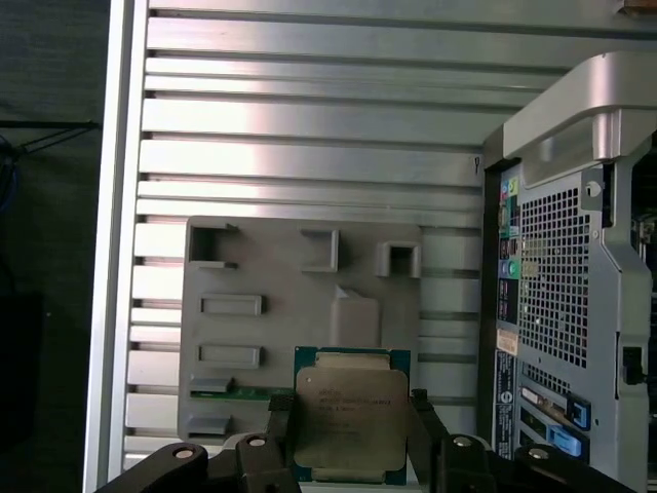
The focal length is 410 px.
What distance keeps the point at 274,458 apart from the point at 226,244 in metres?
0.295

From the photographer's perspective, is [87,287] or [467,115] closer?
[467,115]

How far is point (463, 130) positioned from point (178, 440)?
397 millimetres

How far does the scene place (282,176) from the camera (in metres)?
0.387

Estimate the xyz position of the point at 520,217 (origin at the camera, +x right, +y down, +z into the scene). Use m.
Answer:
(0.157, -0.027, 0.328)

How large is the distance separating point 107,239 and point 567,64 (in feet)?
1.554

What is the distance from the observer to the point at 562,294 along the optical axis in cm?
26.8

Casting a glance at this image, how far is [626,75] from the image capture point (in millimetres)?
216

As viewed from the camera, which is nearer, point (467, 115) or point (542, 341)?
point (542, 341)

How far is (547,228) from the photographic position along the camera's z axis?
28.8 cm

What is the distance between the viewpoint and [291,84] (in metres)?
0.390

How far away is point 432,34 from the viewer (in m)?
0.393

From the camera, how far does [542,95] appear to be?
0.271m

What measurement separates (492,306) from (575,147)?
159 mm

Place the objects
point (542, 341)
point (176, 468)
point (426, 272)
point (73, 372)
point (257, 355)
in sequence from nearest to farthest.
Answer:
point (176, 468) → point (542, 341) → point (257, 355) → point (426, 272) → point (73, 372)

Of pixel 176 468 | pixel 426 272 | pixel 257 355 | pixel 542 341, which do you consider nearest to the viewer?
pixel 176 468

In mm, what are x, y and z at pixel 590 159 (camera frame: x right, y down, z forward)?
(157, -54, 240)

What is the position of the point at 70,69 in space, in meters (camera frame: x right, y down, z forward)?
(-0.810, -0.573, 1.273)

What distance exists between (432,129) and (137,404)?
0.381 metres

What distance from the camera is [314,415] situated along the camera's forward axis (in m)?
0.153

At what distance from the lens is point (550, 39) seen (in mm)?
393

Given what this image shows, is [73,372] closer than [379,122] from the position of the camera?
No

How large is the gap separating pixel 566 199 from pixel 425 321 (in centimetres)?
16.7
